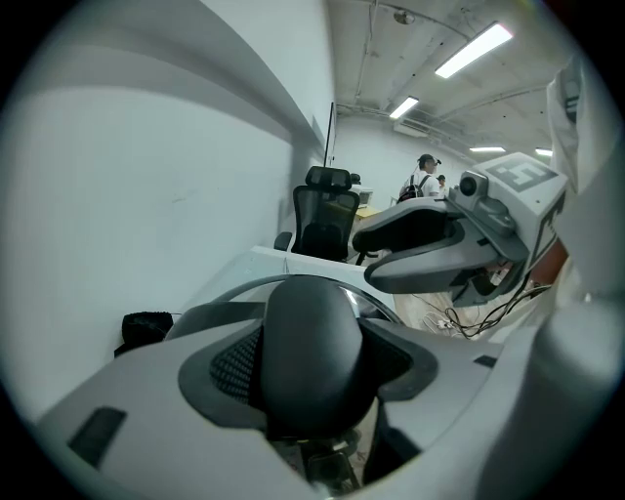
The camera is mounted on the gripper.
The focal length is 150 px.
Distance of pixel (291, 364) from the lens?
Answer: Somewhere near 7.2 cm.
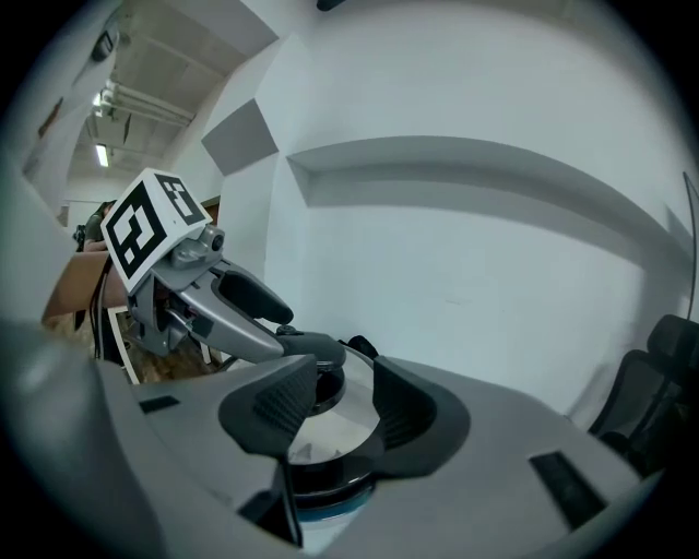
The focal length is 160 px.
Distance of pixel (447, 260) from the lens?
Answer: Somewhere near 46.6 cm.
